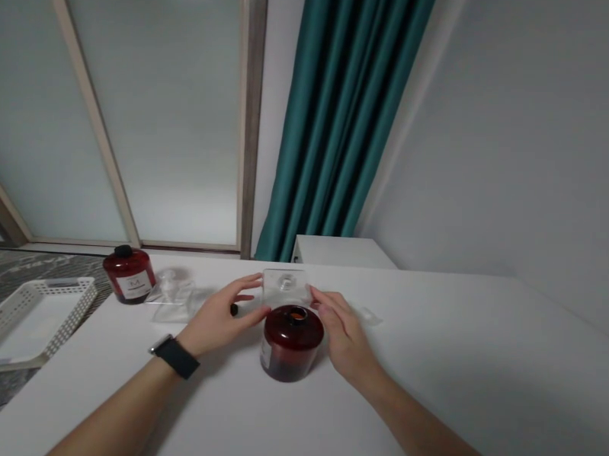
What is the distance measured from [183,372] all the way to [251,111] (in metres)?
1.202

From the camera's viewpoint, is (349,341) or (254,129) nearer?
(349,341)

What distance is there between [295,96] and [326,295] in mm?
980

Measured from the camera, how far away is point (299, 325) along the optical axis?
1.004 feet

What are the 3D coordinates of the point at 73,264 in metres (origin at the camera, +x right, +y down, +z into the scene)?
(-0.833, 0.183, 0.727)

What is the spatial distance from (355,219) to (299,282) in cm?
103.9

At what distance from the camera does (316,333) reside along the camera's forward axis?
1.030 feet

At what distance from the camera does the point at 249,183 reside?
1.275m

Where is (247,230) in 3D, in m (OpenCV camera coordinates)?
(-0.368, 0.021, 1.499)

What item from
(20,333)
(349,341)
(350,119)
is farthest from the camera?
(350,119)

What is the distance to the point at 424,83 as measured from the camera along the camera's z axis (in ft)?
3.580

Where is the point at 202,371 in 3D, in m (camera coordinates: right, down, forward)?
(-0.143, 0.263, 0.324)

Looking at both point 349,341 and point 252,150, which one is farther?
point 252,150

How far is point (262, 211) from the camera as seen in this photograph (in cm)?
135.1

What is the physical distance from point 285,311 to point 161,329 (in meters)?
0.256

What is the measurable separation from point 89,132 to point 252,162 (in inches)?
36.42

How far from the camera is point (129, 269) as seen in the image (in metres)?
0.373

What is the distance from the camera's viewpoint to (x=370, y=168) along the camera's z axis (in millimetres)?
1157

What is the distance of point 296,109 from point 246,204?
70.2cm

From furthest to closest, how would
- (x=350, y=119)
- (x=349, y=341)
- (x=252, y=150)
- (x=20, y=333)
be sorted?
(x=252, y=150) > (x=350, y=119) > (x=20, y=333) > (x=349, y=341)

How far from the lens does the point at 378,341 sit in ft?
1.473

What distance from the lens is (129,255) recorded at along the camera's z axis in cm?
37.7
